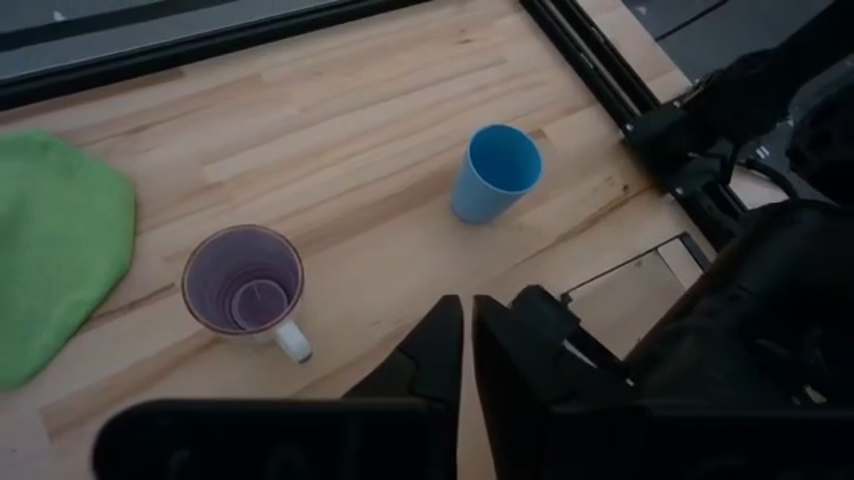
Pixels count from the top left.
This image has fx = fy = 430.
[request] How far is it, along the gripper's heading, from the fingertips to the purple mug?
[reply] 254 millimetres
[request] need to line the fingers up with the purple mug, which way, left or right?
[reply] Left
